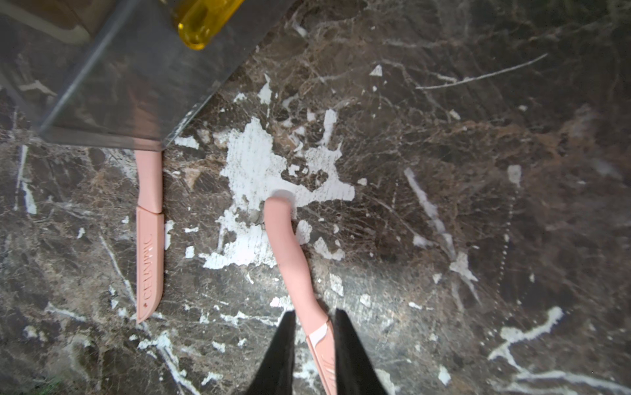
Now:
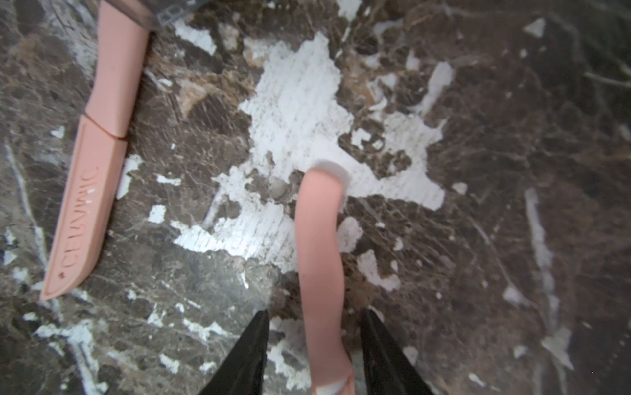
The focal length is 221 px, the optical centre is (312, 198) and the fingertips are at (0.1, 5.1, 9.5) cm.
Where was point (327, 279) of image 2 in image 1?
[296, 263]
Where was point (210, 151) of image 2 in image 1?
[210, 205]
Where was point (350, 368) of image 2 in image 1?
[326, 316]
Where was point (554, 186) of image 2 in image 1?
[421, 162]
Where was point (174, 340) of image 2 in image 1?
[218, 330]
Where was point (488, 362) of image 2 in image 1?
[418, 291]
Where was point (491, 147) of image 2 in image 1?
[373, 151]
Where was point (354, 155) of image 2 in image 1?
[293, 181]
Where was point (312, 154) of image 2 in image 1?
[268, 189]
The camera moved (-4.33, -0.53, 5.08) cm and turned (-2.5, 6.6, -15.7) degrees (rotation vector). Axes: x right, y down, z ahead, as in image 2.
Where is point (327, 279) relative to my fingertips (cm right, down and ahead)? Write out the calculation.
In image 1: (296, 263)
Lens distortion: small
With the camera's turn undone = (296, 263) rotated by (2.5, -6.6, 15.7) degrees = (255, 244)
Shift in x = 255 - 327 = -72 px
Pixels from centre = 255 - 312 = -57 px
Depth = (focal length * move right - pixels from centre * move ahead) / shift = (221 * (-4.33) - (-57) * 5.08) / (-72) = (-956.93 - (-289.56)) / (-72) = -667.37 / (-72) = 9.3 cm
Right of the camera ~ 0.6 cm
Down from the camera ~ 3.2 cm
From the fingertips = (right, down, depth) - fingertips = (0.6, 3.2, 9.3) - (0.1, 5.1, 9.5) = (0.5, -1.9, -0.2) cm
Would closing now pinch that exact spot? no
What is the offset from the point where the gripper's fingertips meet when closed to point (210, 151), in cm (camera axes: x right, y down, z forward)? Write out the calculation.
In image 1: (210, 205)
Lens distortion: small
With the camera's turn undone = (210, 205) rotated by (2.5, -6.6, 15.7) degrees = (181, 162)
Shift in x = 181 - 210 = -29 px
Pixels from centre = 181 - 312 = -131 px
Depth = (focal length * move right - pixels from centre * move ahead) / shift = (221 * (-4.33) - (-131) * 5.08) / (-29) = (-956.93 - (-665.48)) / (-29) = -291.45 / (-29) = 10.0 cm
Right of the camera ~ -4.7 cm
Down from the camera ~ -2.0 cm
From the fingertips = (right, down, depth) - fingertips = (-4.7, -2.0, 10.0) - (0.1, 5.1, 9.5) = (-4.8, -7.1, 0.5) cm
Would closing now pinch that exact spot? no
